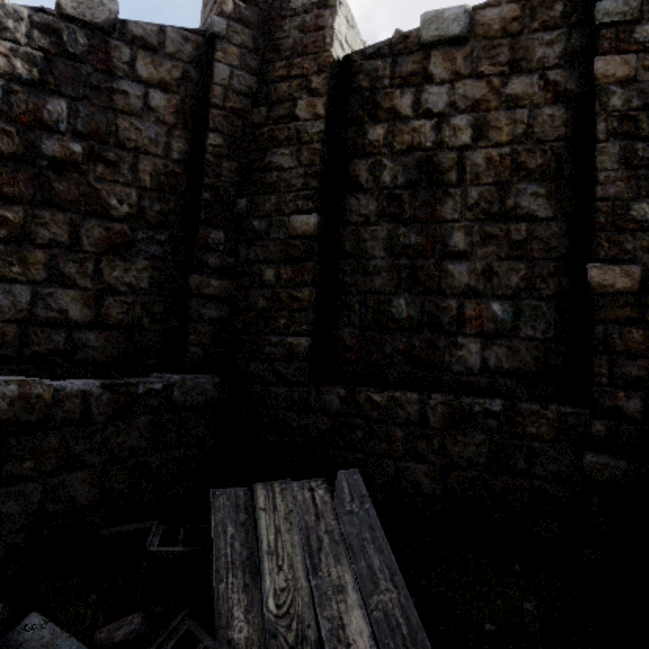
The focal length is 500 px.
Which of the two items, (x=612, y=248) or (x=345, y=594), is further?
(x=612, y=248)

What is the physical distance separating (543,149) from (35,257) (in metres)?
6.28

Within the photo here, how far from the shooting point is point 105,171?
687cm

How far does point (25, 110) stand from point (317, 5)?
405 centimetres

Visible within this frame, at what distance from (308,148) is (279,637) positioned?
5.65m

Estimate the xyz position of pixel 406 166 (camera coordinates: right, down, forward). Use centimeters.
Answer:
(113, -210, 652)

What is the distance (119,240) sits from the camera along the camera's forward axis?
6953 millimetres

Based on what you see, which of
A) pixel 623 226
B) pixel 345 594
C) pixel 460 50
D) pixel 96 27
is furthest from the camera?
pixel 96 27

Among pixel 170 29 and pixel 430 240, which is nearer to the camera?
pixel 430 240

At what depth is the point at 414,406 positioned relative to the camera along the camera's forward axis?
6.02 metres

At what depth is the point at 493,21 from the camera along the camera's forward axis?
6122mm

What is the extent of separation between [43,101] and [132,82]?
110 centimetres

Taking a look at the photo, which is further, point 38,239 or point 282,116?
point 282,116

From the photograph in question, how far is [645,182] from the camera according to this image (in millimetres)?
4865

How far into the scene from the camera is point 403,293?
21.1 feet

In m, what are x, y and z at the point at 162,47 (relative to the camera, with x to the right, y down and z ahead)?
(-2.18, -3.82, 7.13)

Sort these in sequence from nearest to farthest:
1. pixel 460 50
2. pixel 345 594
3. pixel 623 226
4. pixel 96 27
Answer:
pixel 345 594, pixel 623 226, pixel 460 50, pixel 96 27

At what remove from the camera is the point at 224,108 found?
7.24 m

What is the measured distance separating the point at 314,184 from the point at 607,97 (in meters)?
3.72

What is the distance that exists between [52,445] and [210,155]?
13.8ft

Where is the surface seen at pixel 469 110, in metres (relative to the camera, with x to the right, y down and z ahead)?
(1.88, -2.75, 6.16)

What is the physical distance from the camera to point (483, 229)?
598 centimetres

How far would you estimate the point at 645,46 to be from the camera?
16.2 feet
